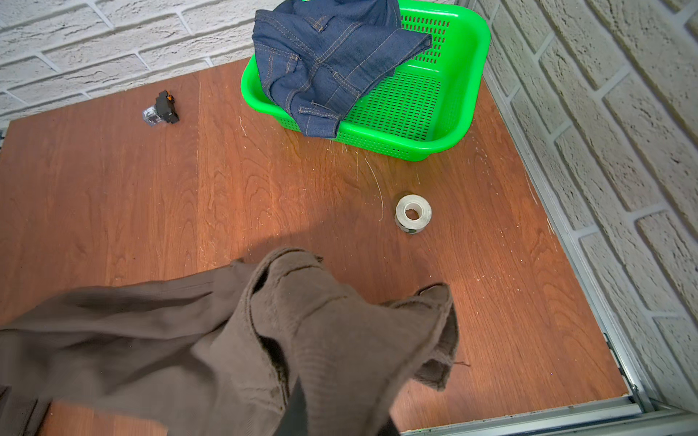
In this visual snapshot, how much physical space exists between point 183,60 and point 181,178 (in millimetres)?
275

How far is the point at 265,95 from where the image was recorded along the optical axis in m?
0.431

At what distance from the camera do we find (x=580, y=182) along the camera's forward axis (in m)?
0.365

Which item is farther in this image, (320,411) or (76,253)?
(76,253)

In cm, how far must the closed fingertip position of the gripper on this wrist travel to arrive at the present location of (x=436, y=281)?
31.6

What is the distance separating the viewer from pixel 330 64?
419 mm

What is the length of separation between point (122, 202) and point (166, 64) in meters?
0.312

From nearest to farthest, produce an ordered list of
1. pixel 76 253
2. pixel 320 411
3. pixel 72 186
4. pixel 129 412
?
pixel 320 411
pixel 129 412
pixel 76 253
pixel 72 186

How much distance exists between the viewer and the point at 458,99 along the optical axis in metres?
0.377

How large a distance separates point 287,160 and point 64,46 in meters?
0.514

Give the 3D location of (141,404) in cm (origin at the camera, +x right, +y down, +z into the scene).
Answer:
(-28.0, 24.9, 34.4)

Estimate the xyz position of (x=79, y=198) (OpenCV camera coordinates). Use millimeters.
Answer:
(-542, -32, 507)

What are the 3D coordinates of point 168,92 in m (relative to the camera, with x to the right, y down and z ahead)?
(-0.402, -0.269, 0.572)

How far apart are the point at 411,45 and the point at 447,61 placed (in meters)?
0.111

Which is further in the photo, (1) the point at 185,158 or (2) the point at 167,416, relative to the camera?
(1) the point at 185,158

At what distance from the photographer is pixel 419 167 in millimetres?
433

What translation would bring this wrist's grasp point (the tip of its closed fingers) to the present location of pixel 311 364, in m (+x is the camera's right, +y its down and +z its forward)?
(-0.010, -0.006, -0.016)

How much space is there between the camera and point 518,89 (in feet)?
1.452

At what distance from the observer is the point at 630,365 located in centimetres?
34.5

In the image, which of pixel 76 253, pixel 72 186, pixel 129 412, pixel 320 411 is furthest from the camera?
pixel 72 186

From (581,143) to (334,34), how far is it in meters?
0.395

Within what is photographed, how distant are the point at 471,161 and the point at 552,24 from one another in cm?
20.3

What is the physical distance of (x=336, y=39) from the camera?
0.385 metres

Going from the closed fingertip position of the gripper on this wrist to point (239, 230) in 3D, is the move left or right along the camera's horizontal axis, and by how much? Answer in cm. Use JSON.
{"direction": "left", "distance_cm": 18.1}

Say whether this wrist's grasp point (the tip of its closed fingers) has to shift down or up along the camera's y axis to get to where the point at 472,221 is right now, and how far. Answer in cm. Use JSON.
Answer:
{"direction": "up", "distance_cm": 4.1}

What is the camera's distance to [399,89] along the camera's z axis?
482mm

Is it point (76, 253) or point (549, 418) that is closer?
point (549, 418)
